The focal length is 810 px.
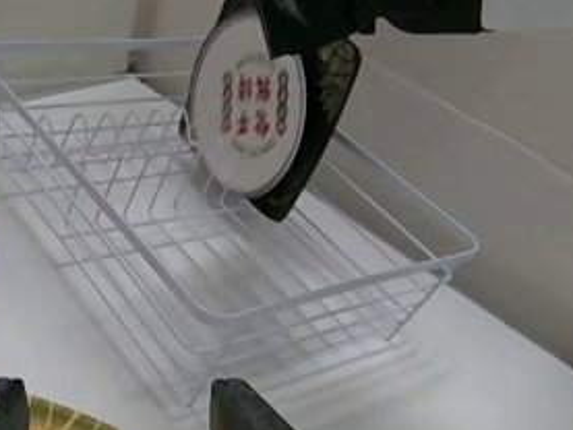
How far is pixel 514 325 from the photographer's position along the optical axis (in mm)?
917

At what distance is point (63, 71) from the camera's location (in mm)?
1003

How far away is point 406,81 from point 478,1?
1.447 ft

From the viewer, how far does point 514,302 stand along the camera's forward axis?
2.984 feet

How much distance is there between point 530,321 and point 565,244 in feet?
0.305

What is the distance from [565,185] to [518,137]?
6.5 cm

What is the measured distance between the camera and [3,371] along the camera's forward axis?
565 mm

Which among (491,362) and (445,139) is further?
(445,139)

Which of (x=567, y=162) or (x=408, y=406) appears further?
(x=567, y=162)

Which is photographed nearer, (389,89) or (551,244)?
(551,244)

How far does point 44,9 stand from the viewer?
931 mm

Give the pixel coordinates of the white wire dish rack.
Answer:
[307,261]

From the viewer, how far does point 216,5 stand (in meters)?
1.029

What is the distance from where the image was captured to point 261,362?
67.8 centimetres

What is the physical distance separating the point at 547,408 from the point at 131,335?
0.387 meters

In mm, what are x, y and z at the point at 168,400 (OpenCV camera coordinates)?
(-89, 141, 603)

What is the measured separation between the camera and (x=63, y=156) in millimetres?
634

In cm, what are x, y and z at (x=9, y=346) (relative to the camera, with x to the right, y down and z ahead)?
(-21.1, 9.9, 59.0)
